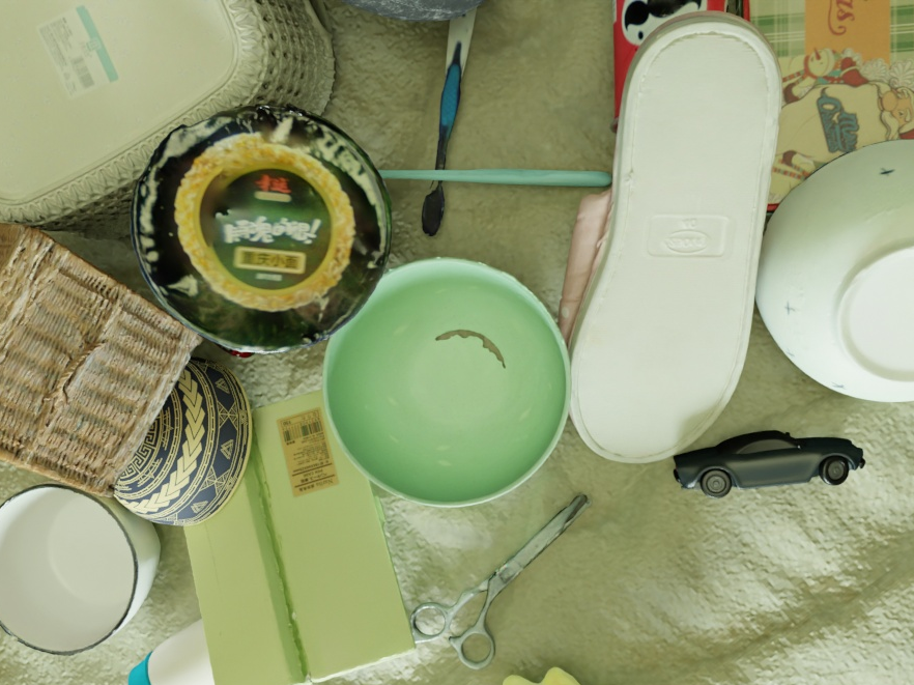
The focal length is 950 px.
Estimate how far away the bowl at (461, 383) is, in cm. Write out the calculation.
Edge pixels: (445, 258), (445, 507)
Physical size ≈ 15.7 cm
Size in pixels = 507 − 258 = 249 px
Depth = focal length × physical size ÷ size in pixels = 950 × 15.7 ÷ 249 = 59.9 cm
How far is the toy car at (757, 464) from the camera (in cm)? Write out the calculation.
Edge pixels: (673, 472), (862, 450)
Physical size ≈ 11.7 cm
Size in pixels = √((862 − 673)² + (472 − 450)²) = 190 px
Depth = focal length × physical size ÷ size in pixels = 950 × 11.7 ÷ 190 = 58.5 cm
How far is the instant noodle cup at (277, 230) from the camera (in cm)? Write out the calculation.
Edge pixels: (130, 230), (391, 230)
Physical size ≈ 15.4 cm
Size in pixels = 391 − 130 = 261 px
Depth = focal length × physical size ÷ size in pixels = 950 × 15.4 ÷ 261 = 56.1 cm
